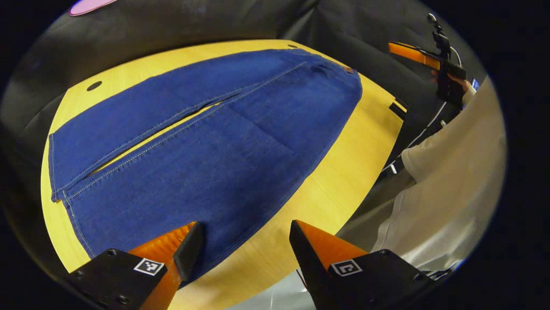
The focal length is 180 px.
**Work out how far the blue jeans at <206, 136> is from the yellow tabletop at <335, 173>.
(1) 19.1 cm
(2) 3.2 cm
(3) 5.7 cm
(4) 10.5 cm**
1

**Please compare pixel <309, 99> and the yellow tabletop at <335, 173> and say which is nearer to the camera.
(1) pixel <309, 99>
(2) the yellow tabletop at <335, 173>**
2

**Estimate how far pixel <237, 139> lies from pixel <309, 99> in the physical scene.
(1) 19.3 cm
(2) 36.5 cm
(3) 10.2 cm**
1

